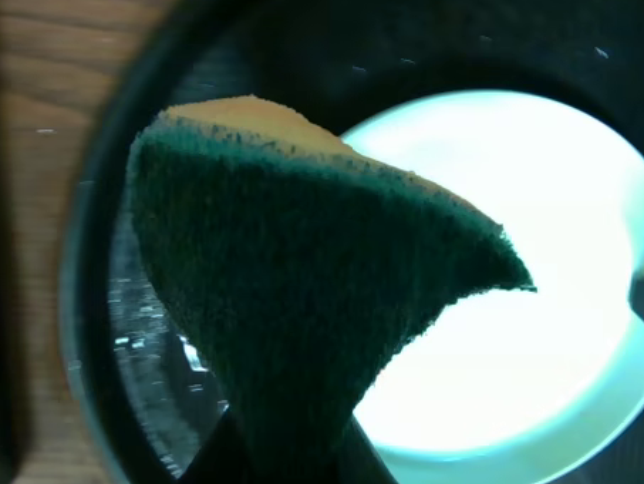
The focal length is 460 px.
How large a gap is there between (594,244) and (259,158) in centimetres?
19.9

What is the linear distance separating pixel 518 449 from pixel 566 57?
0.183 metres

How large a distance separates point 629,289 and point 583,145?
72 millimetres

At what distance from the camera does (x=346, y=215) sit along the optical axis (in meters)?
0.064

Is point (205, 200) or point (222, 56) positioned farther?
point (222, 56)

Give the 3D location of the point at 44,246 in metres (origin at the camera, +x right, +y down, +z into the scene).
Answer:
(-0.125, 0.002, 0.198)

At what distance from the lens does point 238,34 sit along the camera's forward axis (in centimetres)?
17.9

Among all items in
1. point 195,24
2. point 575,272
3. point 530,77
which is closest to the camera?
point 195,24

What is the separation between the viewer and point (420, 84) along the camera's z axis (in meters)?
0.191

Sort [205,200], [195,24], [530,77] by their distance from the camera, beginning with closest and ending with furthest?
[205,200]
[195,24]
[530,77]

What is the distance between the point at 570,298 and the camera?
0.722ft

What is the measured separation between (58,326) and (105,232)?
5.6 cm

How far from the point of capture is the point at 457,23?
186 millimetres

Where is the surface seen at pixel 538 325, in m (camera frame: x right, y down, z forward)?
(0.100, 0.039, 0.223)

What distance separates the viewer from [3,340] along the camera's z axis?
0.206 m

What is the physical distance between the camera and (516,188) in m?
0.205

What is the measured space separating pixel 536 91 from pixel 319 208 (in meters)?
0.168

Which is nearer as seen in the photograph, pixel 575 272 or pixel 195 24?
pixel 195 24

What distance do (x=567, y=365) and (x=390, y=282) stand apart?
202 millimetres

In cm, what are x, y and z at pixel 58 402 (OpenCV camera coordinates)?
(-13.0, 7.9, 21.7)

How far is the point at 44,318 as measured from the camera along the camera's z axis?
0.206 metres

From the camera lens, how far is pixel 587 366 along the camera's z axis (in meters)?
0.230
